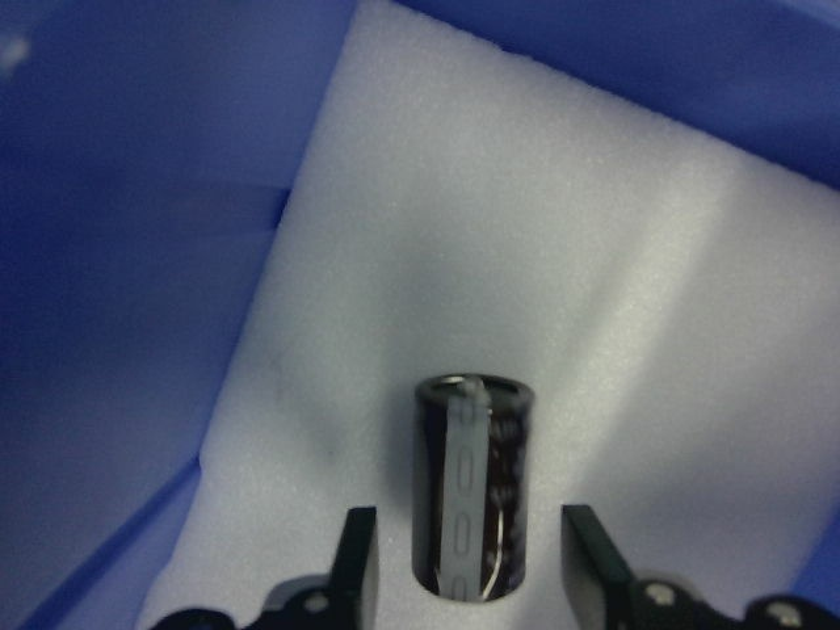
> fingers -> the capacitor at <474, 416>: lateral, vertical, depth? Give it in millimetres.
Right by 1 millimetre, up by 33 millimetres, forward by 1 millimetre
